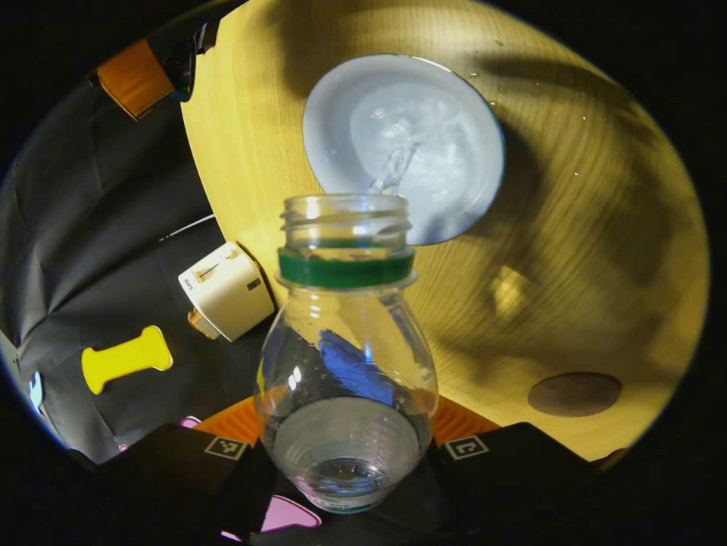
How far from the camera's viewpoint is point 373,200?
70 mm

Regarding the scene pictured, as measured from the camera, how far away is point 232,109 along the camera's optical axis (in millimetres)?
183

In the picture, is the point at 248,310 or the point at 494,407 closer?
the point at 494,407

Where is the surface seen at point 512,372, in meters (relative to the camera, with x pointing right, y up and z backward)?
(0.132, -0.097, -0.165)

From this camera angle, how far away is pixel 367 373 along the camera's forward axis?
0.068m

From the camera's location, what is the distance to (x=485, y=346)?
17.3 cm

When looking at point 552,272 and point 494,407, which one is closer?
point 552,272

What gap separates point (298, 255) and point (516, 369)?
20.0 centimetres

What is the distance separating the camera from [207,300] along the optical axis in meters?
0.361

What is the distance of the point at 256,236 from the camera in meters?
0.367

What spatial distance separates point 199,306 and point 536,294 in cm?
45.9

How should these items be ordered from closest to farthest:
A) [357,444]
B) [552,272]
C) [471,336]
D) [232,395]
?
[357,444] → [552,272] → [471,336] → [232,395]

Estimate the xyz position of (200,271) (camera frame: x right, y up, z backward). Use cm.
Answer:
(-29.9, 0.4, -37.3)

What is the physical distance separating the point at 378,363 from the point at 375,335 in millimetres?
10

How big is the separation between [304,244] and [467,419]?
4.09 inches

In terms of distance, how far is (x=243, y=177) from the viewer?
27.5 cm

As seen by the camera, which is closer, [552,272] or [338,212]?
[338,212]

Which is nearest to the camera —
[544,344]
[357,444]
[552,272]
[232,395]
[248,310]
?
[357,444]

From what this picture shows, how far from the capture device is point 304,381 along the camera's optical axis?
6.7 cm

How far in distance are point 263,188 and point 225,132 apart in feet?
0.376

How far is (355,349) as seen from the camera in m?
0.069

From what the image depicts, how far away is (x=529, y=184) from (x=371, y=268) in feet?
0.295

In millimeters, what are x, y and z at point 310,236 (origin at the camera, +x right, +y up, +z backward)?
(-16, 13, -71)
